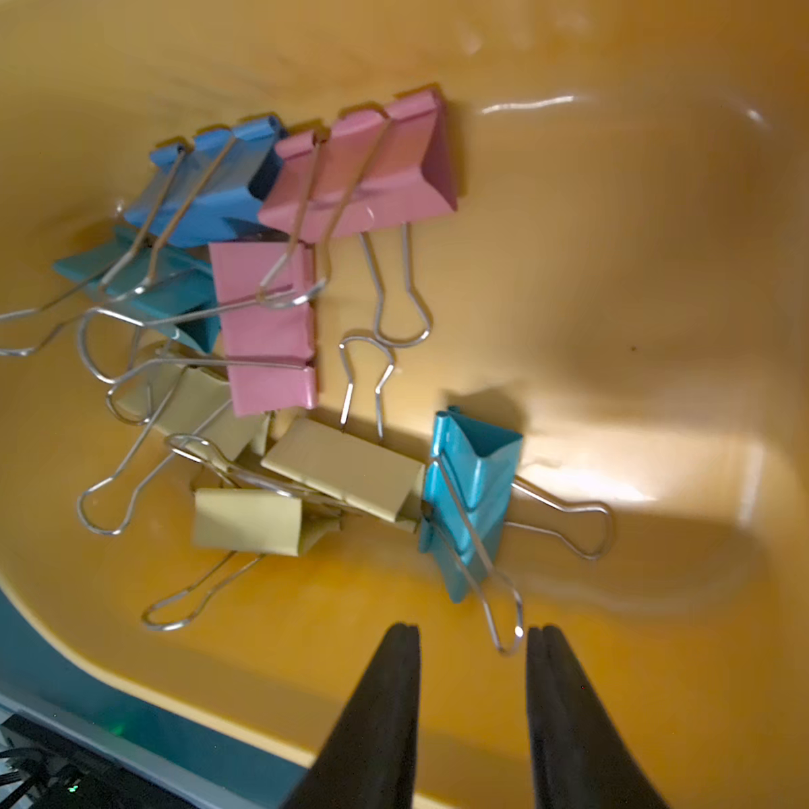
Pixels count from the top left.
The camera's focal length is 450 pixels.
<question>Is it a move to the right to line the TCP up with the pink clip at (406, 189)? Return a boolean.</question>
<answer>false</answer>
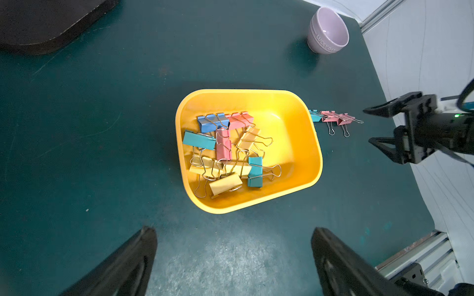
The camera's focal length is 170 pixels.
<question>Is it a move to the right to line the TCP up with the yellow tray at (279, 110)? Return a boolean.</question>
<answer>true</answer>
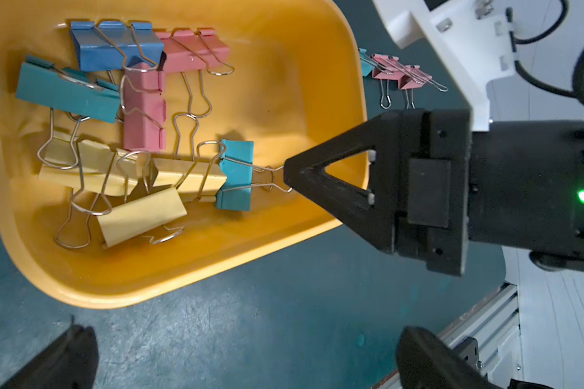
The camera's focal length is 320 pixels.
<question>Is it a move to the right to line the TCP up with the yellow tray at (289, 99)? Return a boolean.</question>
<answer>true</answer>
